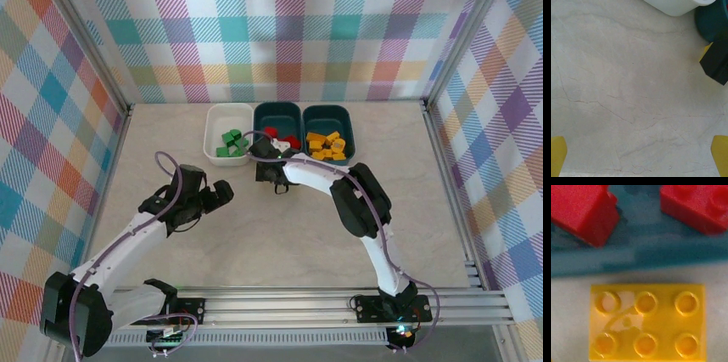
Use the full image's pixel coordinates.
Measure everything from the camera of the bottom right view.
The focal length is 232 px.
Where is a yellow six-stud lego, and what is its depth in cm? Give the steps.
Pixel: (648, 323)
Opposite edges: (589, 323), (705, 323)
Apparent size = 705 − 589 = 116 px
Real size ≈ 4.7 cm
Depth = focal length × real size / apparent size = 232 × 4.7 / 116 = 9.4 cm
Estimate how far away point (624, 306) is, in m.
0.09
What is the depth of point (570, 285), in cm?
11.5
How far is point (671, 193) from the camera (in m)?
0.10
